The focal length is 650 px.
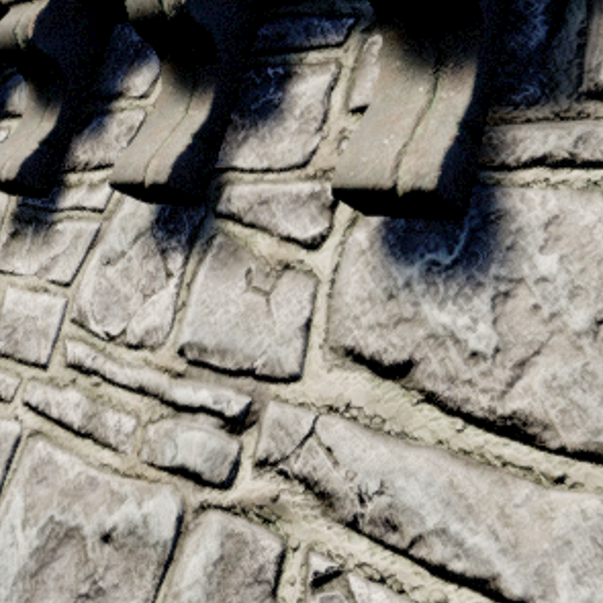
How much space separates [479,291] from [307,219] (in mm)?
606

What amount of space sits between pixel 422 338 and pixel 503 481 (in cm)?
36

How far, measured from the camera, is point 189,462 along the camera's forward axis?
1.97 m

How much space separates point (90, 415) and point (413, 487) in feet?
4.02

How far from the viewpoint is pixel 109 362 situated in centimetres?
233

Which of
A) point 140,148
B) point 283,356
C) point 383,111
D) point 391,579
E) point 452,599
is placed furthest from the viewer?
point 140,148

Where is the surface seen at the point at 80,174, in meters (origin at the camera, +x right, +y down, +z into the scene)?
(-0.89, -0.54, 2.79)

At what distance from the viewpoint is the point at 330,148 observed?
190cm

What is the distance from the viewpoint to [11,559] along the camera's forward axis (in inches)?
94.0

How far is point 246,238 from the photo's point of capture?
2.04m

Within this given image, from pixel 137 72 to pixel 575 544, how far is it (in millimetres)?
2362

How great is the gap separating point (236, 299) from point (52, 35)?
5.25 feet

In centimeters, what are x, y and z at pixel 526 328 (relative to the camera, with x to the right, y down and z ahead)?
(49, 5, 139)

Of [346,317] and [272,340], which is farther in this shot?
[272,340]

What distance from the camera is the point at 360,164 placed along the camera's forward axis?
159 centimetres

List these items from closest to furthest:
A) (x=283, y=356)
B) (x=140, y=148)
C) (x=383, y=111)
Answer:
(x=383, y=111)
(x=283, y=356)
(x=140, y=148)

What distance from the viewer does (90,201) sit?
268cm

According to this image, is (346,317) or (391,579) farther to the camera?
(346,317)

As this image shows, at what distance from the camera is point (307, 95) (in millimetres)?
2023

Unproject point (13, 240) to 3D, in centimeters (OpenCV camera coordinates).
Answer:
(-121, -29, 299)

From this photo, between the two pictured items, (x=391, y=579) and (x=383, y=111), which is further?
(x=383, y=111)

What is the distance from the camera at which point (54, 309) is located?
2.63 metres

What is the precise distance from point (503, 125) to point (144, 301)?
1332mm
